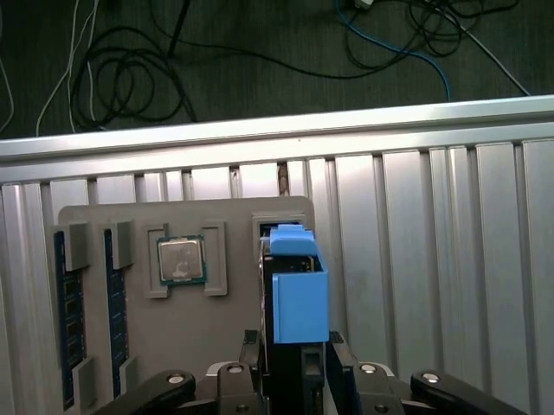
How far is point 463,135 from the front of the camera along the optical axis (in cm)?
28.5

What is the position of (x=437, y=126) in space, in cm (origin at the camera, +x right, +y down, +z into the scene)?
(13.6, -7.3, 28.8)

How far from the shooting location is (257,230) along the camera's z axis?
263mm

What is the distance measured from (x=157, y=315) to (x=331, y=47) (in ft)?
3.559

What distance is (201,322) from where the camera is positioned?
0.279 metres

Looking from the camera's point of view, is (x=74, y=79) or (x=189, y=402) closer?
(x=189, y=402)

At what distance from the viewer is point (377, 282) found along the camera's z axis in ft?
0.947

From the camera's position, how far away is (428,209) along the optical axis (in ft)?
0.946

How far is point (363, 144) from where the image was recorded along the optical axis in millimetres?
286

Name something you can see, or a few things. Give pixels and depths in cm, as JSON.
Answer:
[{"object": "disk", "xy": [299, 303], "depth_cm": 12.3}, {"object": "floor", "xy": [217, 60], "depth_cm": 111.7}]

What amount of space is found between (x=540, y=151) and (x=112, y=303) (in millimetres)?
371

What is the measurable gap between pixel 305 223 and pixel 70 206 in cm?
19.8

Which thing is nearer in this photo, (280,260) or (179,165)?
(280,260)

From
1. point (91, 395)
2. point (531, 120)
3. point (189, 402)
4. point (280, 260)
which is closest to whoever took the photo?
point (189, 402)

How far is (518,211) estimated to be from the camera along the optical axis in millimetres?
290

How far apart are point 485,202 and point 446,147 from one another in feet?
0.189

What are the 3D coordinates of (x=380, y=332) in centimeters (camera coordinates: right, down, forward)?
(8.8, 10.2, 28.9)

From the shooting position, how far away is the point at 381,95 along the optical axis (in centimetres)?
112.3
